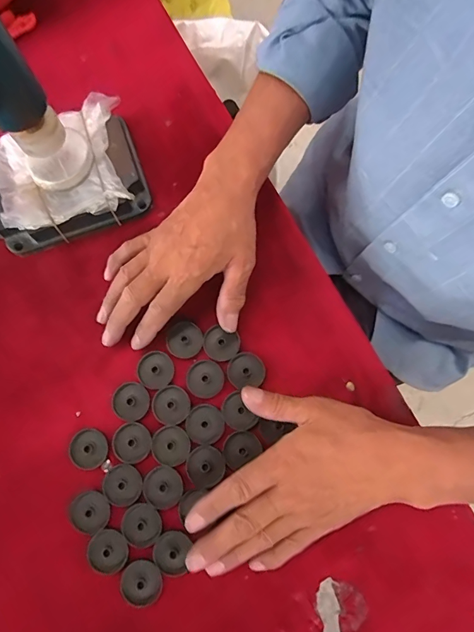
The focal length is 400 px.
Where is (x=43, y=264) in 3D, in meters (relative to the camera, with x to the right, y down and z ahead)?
(-0.189, -0.051, 0.375)

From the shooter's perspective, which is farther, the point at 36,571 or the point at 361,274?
the point at 361,274

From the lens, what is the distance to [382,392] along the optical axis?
0.358 meters

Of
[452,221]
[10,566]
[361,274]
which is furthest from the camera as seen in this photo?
[361,274]

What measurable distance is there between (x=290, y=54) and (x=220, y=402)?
0.304m

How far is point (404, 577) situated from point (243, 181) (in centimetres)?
35.2

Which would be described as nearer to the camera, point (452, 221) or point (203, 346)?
point (452, 221)

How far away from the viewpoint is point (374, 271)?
0.403 meters

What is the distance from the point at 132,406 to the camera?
0.350m

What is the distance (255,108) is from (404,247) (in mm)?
175

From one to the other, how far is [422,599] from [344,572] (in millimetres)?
65

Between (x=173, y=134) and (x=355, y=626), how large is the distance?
1.535 feet

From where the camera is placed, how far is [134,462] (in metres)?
0.343

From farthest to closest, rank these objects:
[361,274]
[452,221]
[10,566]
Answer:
[361,274] → [10,566] → [452,221]

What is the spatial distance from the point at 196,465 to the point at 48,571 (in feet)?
0.478

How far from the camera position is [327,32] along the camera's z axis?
1.073 ft

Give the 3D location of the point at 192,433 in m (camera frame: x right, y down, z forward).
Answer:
(-0.040, 0.102, 0.348)

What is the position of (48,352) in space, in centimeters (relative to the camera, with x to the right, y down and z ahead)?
(-17.5, 3.3, 35.7)

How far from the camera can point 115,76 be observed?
1.381 feet

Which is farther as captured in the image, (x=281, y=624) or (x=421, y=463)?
(x=281, y=624)

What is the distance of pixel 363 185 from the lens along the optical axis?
0.344 metres

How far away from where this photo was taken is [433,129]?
0.845 ft

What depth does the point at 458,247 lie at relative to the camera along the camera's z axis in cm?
29.8
